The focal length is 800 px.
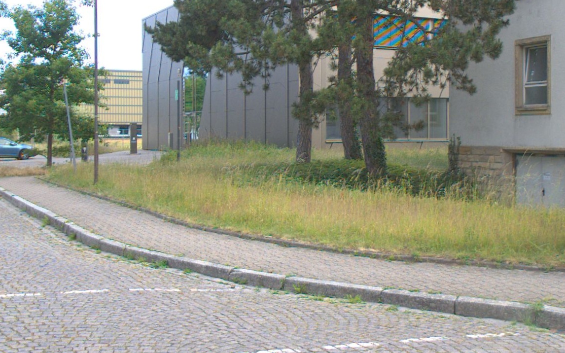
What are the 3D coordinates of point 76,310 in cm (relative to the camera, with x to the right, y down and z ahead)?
(-188, 116, 737)

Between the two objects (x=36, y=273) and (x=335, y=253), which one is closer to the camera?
(x=36, y=273)

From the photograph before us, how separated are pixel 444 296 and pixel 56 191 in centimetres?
1545

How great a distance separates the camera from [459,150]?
27.7m

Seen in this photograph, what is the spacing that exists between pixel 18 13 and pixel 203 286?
25776mm

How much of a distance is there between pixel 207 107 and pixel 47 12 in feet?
64.7

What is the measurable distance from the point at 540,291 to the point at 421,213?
166 inches

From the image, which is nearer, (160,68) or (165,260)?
(165,260)

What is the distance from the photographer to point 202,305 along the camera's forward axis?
7.78 metres

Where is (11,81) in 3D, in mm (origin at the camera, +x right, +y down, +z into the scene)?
(-10053, -3350, 29519)

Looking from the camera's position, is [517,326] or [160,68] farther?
[160,68]

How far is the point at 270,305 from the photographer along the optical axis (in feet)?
25.9

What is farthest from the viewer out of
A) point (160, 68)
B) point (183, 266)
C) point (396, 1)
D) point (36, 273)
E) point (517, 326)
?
point (160, 68)

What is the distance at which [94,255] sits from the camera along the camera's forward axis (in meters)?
11.4

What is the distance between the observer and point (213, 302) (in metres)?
7.93

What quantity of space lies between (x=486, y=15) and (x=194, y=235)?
12.7m

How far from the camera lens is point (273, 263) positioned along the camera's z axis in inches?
395

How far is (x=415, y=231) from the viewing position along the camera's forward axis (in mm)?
10685

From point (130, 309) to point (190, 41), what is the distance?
1627 centimetres

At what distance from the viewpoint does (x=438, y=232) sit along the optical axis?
10.6 m

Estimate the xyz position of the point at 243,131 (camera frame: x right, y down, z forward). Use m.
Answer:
(-2.19, -2.44, 44.93)

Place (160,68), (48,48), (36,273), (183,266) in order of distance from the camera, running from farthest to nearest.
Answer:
(160,68), (48,48), (183,266), (36,273)

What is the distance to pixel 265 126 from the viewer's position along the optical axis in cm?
4225
